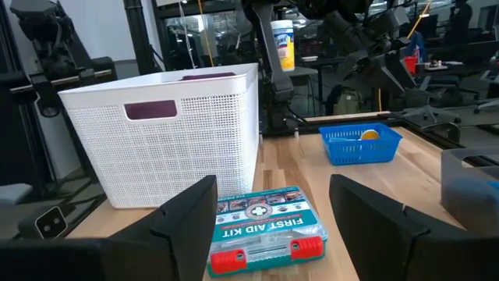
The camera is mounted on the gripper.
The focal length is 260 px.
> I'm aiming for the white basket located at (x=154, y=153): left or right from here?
left
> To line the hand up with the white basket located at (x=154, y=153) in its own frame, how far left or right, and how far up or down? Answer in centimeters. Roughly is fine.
17 left, then 11 down
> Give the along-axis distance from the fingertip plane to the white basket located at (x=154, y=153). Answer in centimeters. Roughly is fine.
28
